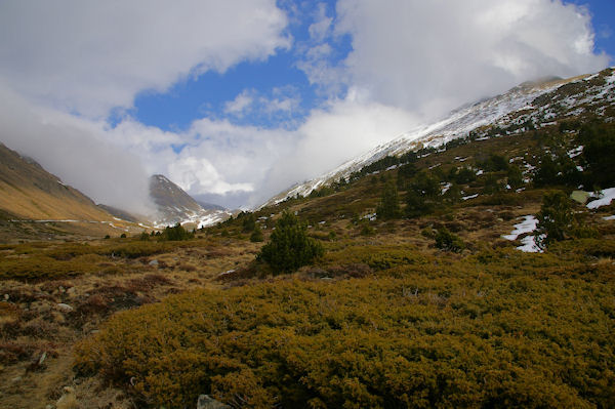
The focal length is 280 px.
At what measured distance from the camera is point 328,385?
5211 millimetres

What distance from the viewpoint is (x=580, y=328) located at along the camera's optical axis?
5980mm

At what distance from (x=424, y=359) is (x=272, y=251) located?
46.9ft

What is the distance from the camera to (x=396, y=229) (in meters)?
33.5

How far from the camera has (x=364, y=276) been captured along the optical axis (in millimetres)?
13805

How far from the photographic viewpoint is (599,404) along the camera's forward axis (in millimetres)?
4477

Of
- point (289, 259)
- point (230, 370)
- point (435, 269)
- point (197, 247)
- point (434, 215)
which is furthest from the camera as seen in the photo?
point (434, 215)

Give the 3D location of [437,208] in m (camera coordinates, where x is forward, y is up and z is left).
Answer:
(41.31, -0.61, -19.17)

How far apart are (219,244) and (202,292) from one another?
23.6 m

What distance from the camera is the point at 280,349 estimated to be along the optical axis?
6.41 metres

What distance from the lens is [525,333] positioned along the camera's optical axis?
241 inches

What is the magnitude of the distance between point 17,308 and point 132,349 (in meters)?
8.32

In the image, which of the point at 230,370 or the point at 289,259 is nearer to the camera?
the point at 230,370

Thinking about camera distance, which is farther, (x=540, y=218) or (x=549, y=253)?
(x=540, y=218)

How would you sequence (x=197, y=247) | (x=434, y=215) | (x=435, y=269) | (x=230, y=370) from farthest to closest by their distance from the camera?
(x=434, y=215) > (x=197, y=247) > (x=435, y=269) > (x=230, y=370)

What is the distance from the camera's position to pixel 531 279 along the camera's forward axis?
926cm

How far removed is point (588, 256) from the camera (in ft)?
37.9

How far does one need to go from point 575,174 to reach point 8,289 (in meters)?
56.5

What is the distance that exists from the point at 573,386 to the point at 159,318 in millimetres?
10356

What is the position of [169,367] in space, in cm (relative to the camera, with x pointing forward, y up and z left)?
(650, -379, 321)

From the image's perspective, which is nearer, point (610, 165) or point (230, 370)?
point (230, 370)

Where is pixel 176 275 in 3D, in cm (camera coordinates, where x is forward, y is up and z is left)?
(1934, -490, 905)

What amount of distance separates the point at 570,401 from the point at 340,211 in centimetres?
5848
